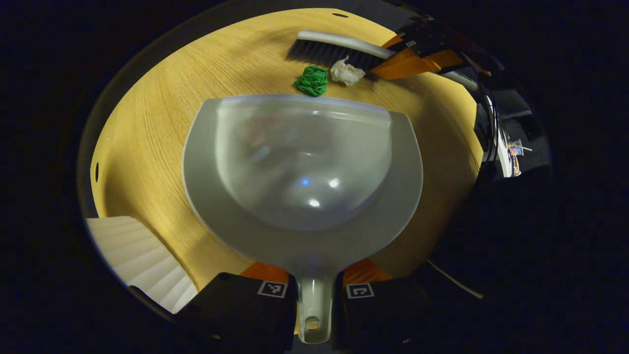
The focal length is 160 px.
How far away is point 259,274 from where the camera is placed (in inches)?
3.09

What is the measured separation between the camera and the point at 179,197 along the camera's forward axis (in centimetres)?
14.2

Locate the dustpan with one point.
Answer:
[302,167]

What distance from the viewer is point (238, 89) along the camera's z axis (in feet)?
0.49
